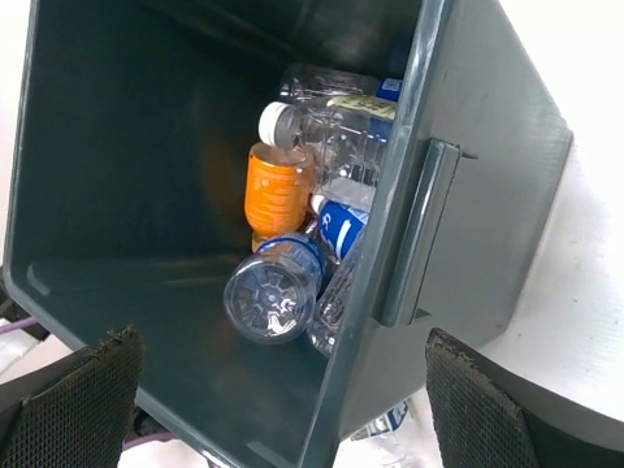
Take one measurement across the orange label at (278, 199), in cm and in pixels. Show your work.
Physical size ≈ 6.0 cm
Endpoints: (246, 193), (306, 205)
Size in pixels = √((306 - 246)² + (205 - 193)²) = 61 px
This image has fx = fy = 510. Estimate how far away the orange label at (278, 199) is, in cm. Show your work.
Distance from the camera = focal length · physical size / size in pixels = 510 · 6.0 / 61 = 50.2 cm
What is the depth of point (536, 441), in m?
0.077
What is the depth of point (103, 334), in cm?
34.2
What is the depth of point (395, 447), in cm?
57.8
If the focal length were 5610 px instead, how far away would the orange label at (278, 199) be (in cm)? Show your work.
Distance from the camera = focal length · physical size / size in pixels = 5610 · 6.0 / 61 = 551.8 cm
